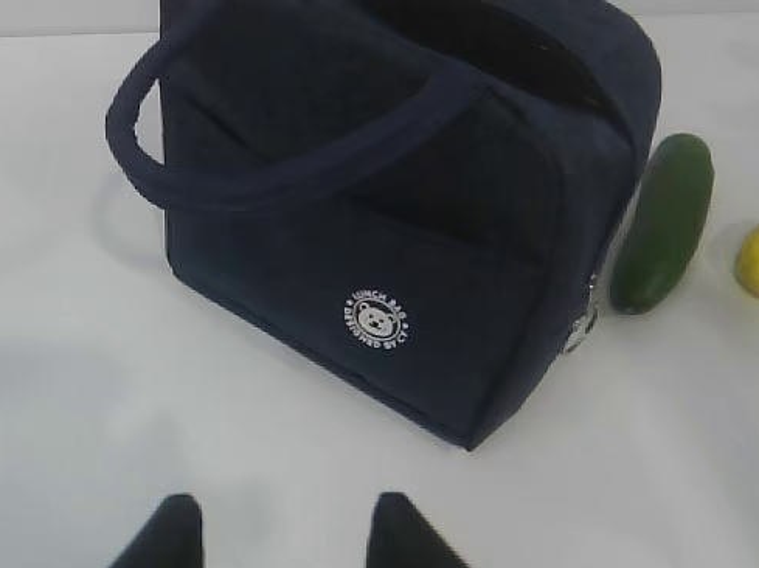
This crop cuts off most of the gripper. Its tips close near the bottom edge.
How far does the cucumber sit from the gripper fingertips? Give it in inches. No need to be exact. Say it as you would aloud.
sixteen inches
How far left or right should I steer the arm to line up with the lemon? Give it in inches. No need to be exact. Say it as you would aloud.
right by eleven inches
How far is the lemon in front of your fingers, counting only the direction they point? Give it in inches. No need to be exact. Say it as you would aloud.
thirteen inches
On which side, left or right, of the fingers is the lunch bag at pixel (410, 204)?
right
How much more must the gripper move forward for its fingers to be level with the lunch bag? Give it in inches. No need to be exact. Say it as you would aloud.
eight inches
